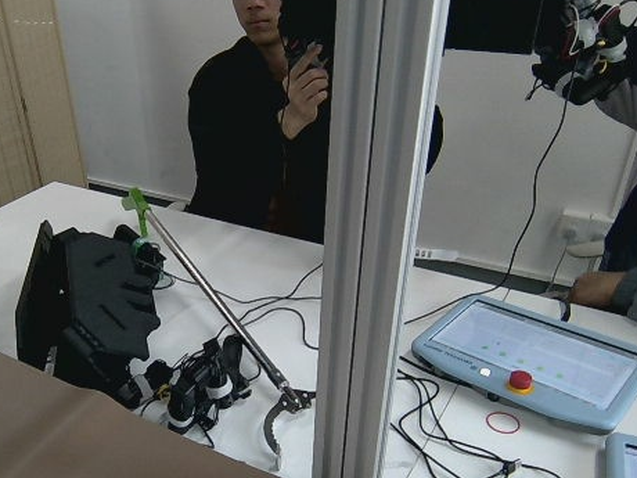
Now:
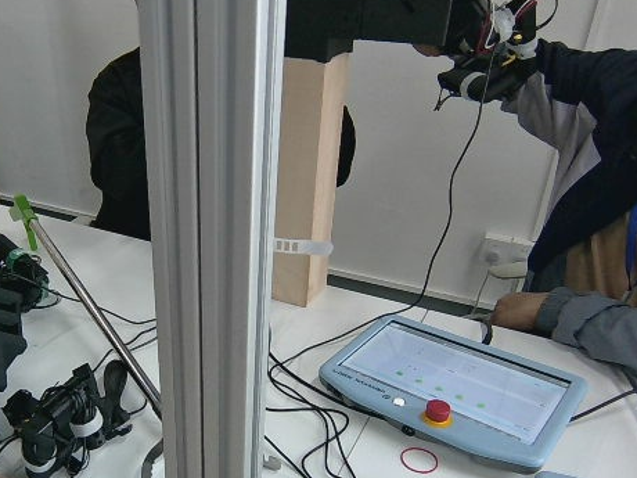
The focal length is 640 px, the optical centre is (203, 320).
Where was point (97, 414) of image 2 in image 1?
[228, 380]
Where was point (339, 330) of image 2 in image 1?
[428, 308]
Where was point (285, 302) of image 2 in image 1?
hidden
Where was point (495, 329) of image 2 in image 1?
[573, 306]
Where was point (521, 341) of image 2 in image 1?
[597, 318]
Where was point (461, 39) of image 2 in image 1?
[546, 46]
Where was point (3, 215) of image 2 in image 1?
[115, 204]
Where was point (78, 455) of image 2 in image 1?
[210, 413]
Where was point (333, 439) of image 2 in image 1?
[425, 404]
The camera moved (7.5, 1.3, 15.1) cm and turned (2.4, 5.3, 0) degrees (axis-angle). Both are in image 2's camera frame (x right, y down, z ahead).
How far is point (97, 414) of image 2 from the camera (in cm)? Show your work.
Same point in image 1: (228, 380)
Lens distortion: small
Without the rotation = (228, 380) rotated by (-2.4, -5.3, 0) degrees = (169, 407)
Disparity in x = 169 - 97 = 72 px
Pixels from centre = 169 - 203 = -34 px
Depth = (focal length * move right - pixels from centre * move ahead) / disparity = (640 * 7.5 - (-34) * 15.1) / 72 = (4800 - (-513.4)) / 72 = 5313.4 / 72 = 73.8 cm
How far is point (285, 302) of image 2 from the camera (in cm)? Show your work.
Same point in image 1: hidden, so can't triangulate
Depth by eye ≈ 112.0 cm
